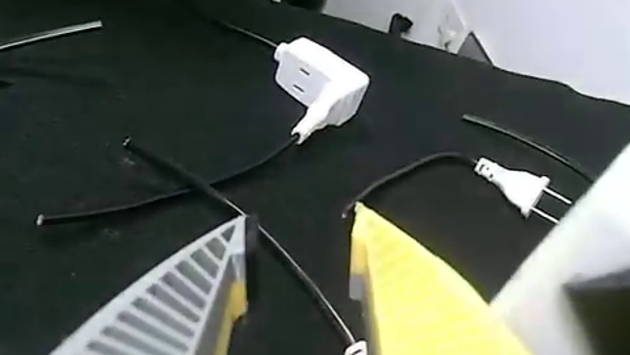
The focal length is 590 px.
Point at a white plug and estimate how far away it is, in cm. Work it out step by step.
Pixel: (327, 83)
Endpoints: (310, 40), (336, 126)
Span in pixels = sqrt((336 - 310)^2 + (126 - 40)^2) = 90 px
Physical span: about 5.1 cm
Distance = focal length * physical span / span in pixels = 590 * 5.1 / 90 = 33.4 cm
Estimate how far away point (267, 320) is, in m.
0.217
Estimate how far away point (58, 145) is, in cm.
24.7
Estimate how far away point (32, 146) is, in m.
0.242
